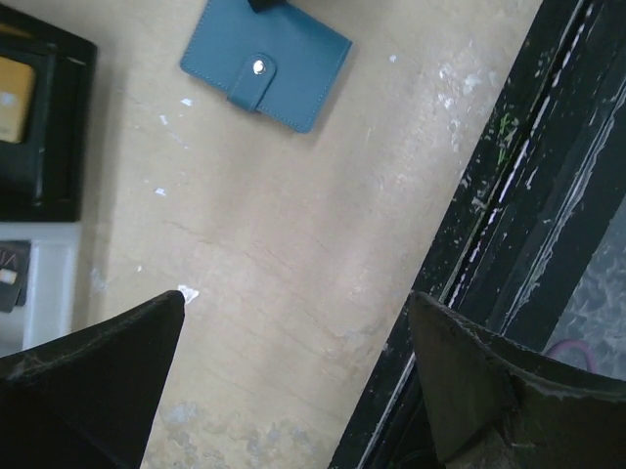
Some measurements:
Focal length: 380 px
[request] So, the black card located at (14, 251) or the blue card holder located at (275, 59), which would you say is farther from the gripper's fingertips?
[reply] the black card
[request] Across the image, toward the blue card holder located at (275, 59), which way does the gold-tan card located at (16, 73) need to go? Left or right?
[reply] right
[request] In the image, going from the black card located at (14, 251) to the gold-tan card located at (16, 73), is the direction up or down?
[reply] up
